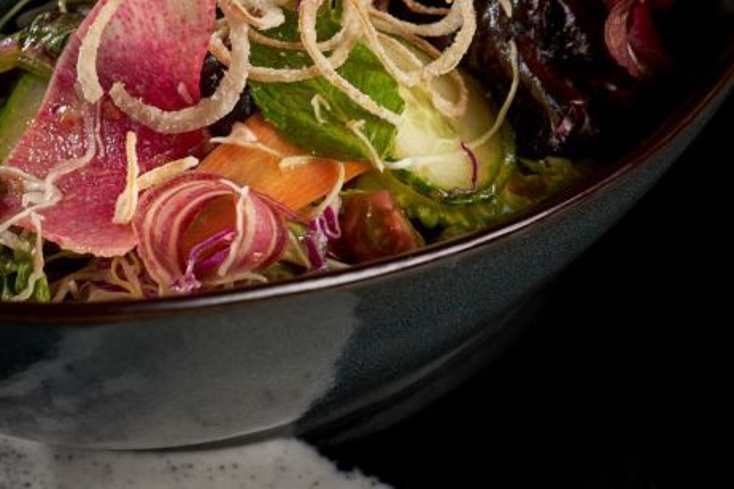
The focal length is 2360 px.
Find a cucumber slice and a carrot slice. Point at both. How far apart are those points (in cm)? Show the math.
Cucumber slice: pixel (450, 143), depth ≈ 62.1 cm
Carrot slice: pixel (274, 170), depth ≈ 60.6 cm
Offset across the image ≈ 4.8 cm
Depth offset = 62.1 − 60.6 = 1.5 cm
Distance = √(offset across the image² + depth offset²) = √(4.8² + 1.5²) = 5.0 cm
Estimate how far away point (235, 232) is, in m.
0.585
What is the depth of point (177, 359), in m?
0.542
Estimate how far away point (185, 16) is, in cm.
61.0
